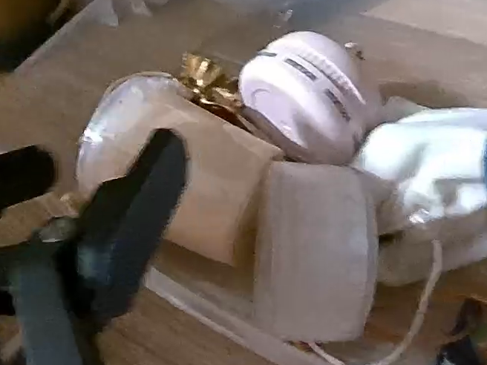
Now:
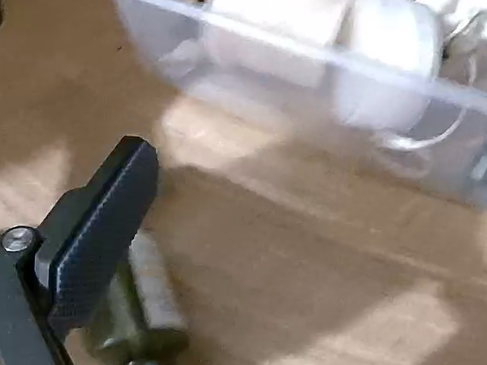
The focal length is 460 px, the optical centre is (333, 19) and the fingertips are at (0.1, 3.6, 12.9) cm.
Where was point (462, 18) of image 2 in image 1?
[424, 191]
